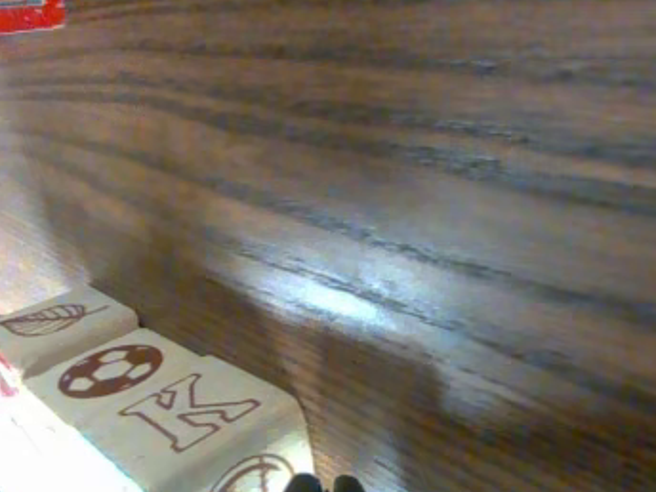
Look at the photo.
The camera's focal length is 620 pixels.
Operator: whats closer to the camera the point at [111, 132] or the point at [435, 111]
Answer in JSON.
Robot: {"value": "point at [435, 111]"}
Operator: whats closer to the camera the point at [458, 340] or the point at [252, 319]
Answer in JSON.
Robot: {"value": "point at [458, 340]"}
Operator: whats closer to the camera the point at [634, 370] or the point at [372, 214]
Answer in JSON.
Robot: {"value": "point at [634, 370]"}
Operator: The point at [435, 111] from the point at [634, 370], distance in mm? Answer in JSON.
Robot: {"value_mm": 34}
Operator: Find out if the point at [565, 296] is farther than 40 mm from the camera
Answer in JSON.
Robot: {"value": true}
